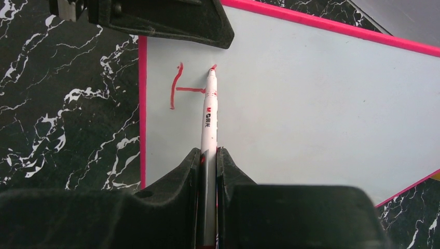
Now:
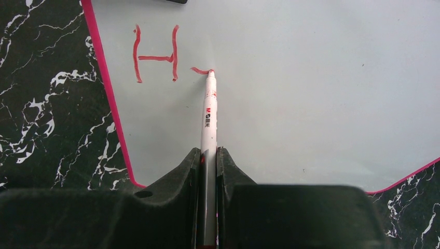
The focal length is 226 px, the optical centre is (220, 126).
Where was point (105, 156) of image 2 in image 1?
[114, 172]
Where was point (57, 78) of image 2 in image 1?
[71, 95]
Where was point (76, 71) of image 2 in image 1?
[89, 88]
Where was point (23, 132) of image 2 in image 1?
[34, 146]
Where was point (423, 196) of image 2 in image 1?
[407, 213]
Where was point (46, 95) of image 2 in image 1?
[59, 111]
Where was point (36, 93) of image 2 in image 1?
[49, 109]
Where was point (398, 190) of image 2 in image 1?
[385, 207]
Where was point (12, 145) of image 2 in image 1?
[21, 159]
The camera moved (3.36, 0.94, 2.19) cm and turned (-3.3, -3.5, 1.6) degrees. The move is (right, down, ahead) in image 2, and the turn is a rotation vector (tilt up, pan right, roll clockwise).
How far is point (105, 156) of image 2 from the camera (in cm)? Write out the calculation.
Match in image 1: (114, 172)
Lens distortion: small
Without the rotation = (114, 172) rotated by (3.3, 3.5, -1.6) degrees = (132, 160)
Parallax in x = 132 - 105 = 27 px
Pixels from centre = 132 - 220 = -88 px
Depth = (focal length * move right - pixels from centre * move ahead) / parallax = (226 * 3.36 - (-88) * 2.19) / 27 = (759.36 - (-192.72)) / 27 = 952.08 / 27 = 35.3 cm
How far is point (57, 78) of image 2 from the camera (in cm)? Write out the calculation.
Match in image 1: (71, 95)
Lens distortion: small
Without the rotation = (71, 95) rotated by (3.3, 3.5, -1.6) degrees = (88, 87)
Parallax in x = 88 - 57 = 31 px
Pixels from centre = 88 - 220 = -132 px
Depth = (focal length * move right - pixels from centre * move ahead) / parallax = (226 * 3.36 - (-132) * 2.19) / 31 = (759.36 - (-289.08)) / 31 = 1048.44 / 31 = 33.8 cm
